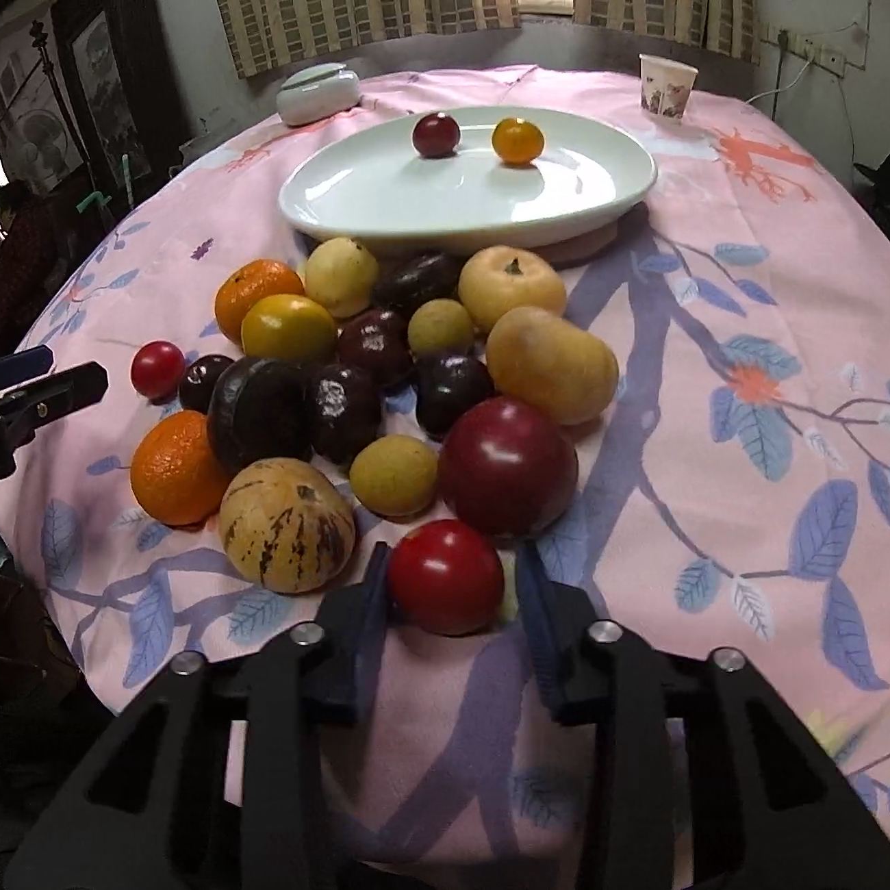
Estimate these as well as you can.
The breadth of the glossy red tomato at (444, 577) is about 3 centimeters.
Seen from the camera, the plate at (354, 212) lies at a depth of 25 centimeters.
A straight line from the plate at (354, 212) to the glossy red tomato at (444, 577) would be 25 centimeters long.
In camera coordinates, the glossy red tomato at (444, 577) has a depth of 10 centimeters.
